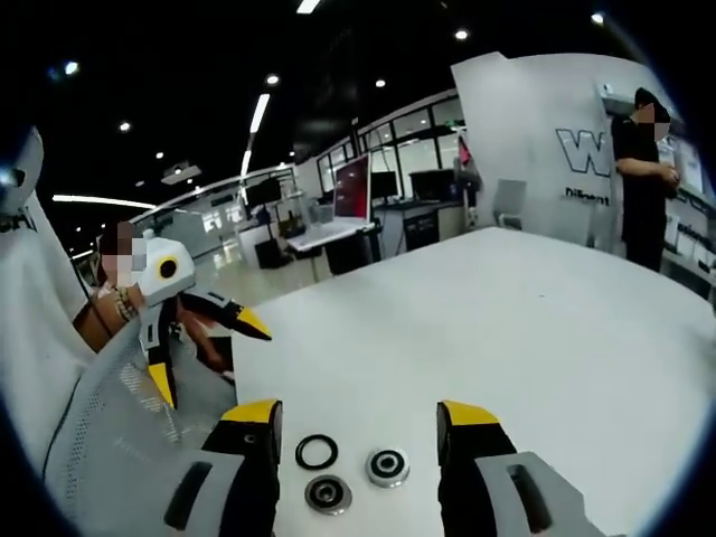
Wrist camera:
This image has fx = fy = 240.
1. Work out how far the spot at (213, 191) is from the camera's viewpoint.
419.6 centimetres
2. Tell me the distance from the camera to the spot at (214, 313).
24.7 centimetres
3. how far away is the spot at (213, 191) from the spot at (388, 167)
378.2 centimetres
